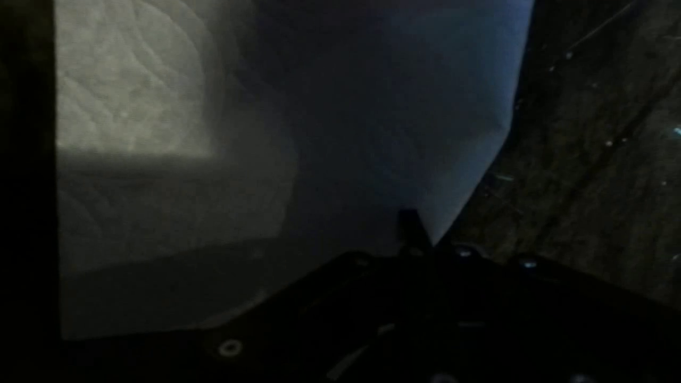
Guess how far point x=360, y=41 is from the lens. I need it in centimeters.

Depth: 13.6 centimeters.

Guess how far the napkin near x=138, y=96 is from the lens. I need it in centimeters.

Depth: 11.9 centimeters.

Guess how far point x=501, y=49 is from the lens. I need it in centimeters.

Depth: 15.8 centimeters.

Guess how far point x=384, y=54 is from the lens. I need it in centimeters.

Depth: 14.1 centimeters.

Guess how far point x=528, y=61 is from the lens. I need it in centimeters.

Depth: 16.8 centimeters.

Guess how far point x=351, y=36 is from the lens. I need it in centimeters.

Depth: 13.4 centimeters.

